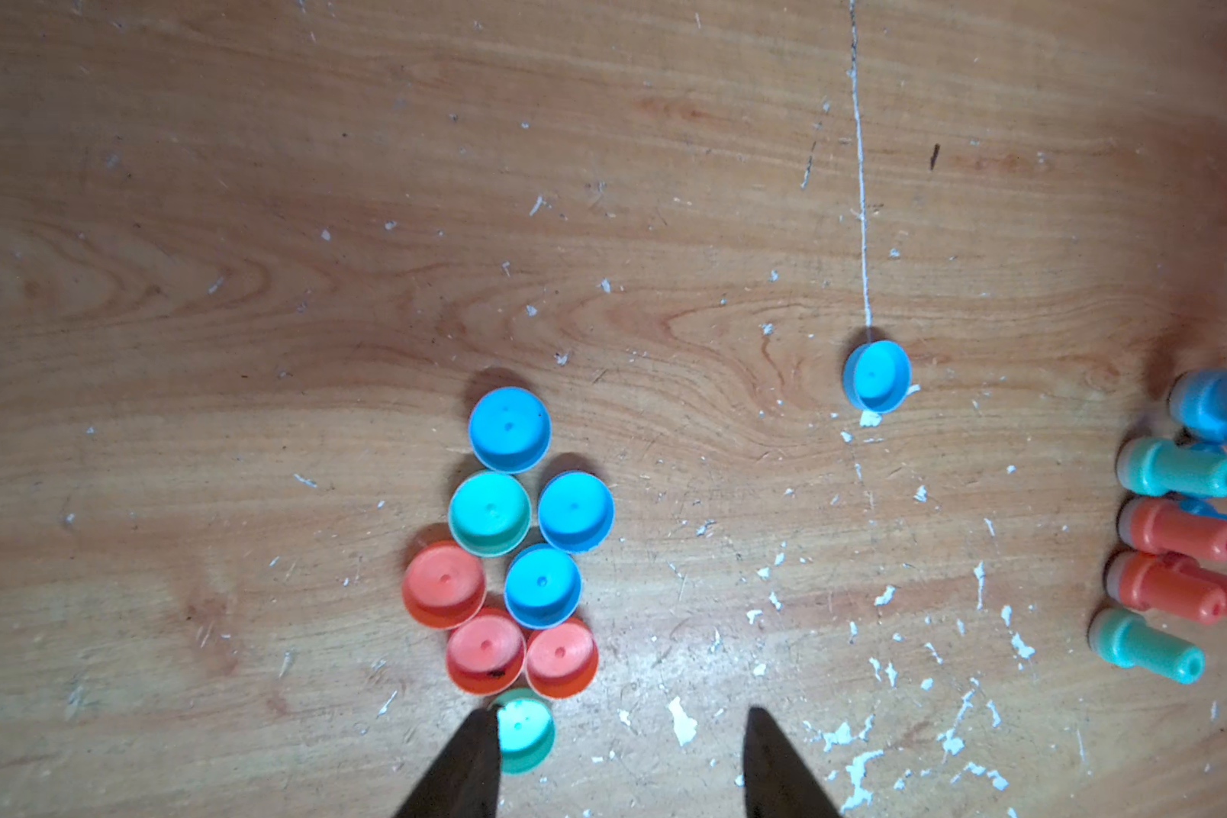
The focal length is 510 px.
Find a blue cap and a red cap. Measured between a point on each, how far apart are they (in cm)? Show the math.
Blue cap: at (508, 417), depth ≈ 17.2 cm
Red cap: at (447, 574), depth ≈ 17.3 cm
Gap in the image plane ≈ 5.3 cm
Depth gap = 17.3 - 17.2 = 0.1 cm
Straight-line distance = √(gap in the image plane² + depth gap²) = √(5.3² + 0.1²) = 5.3 cm
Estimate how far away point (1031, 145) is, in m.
0.22
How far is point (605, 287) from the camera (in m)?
0.18
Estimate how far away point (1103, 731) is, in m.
0.27
